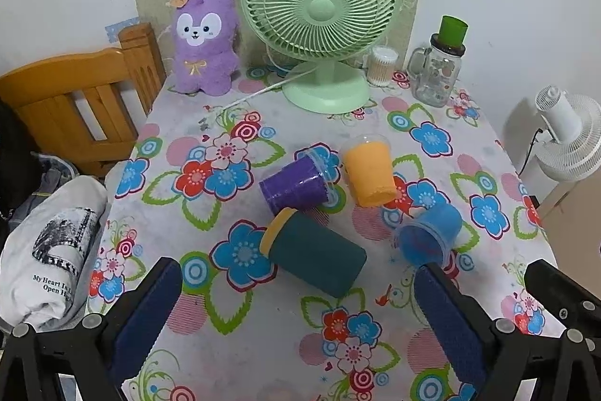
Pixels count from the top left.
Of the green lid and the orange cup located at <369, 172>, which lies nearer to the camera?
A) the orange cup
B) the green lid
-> A
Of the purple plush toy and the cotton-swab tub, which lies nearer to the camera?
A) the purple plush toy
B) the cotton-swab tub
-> A
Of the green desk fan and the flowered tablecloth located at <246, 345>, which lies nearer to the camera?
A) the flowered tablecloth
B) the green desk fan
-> A
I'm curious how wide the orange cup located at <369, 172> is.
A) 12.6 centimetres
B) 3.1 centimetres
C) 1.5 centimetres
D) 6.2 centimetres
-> D
